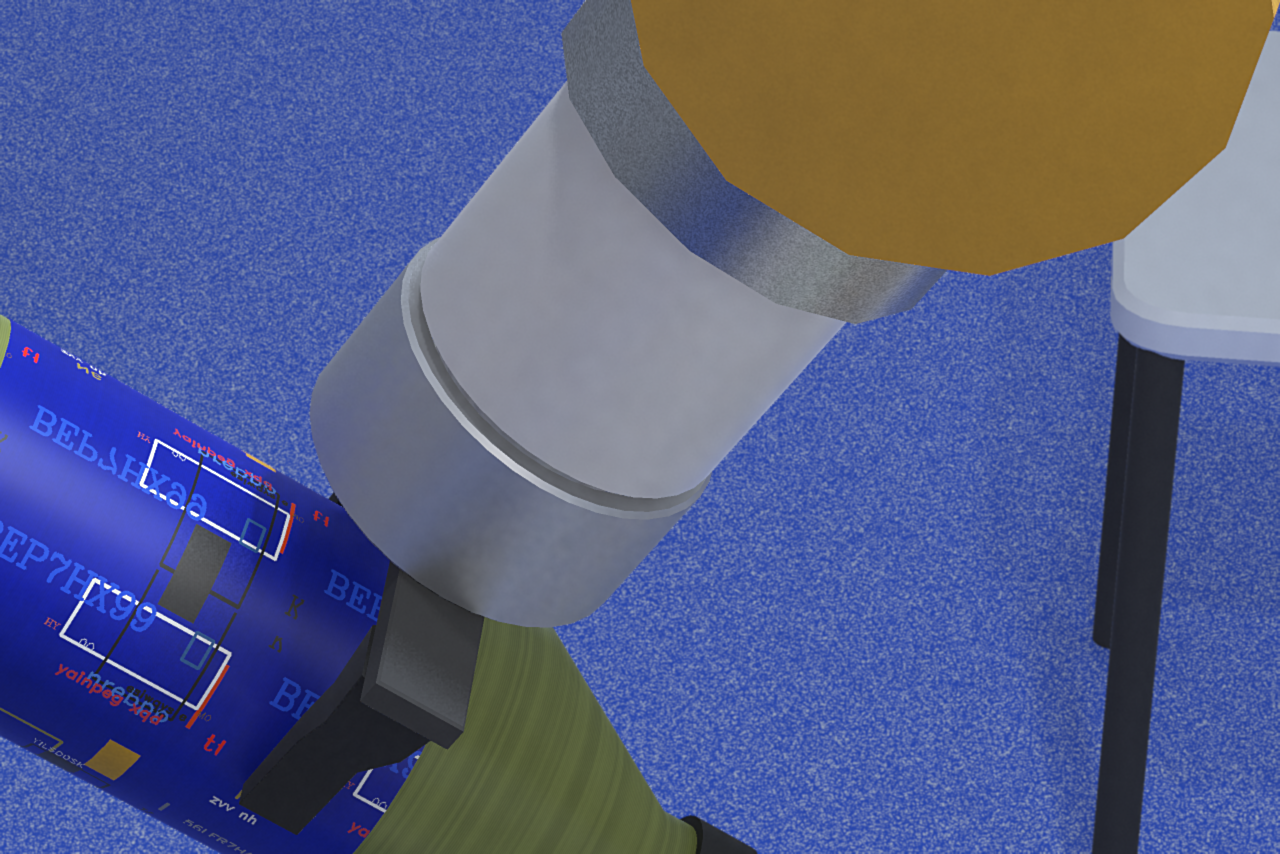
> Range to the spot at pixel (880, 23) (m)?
0.61 metres
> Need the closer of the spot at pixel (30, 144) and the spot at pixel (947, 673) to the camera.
The spot at pixel (947, 673)
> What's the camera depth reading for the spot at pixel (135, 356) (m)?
3.28 metres
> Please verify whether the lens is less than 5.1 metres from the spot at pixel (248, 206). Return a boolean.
True
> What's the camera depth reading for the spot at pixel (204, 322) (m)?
3.33 metres
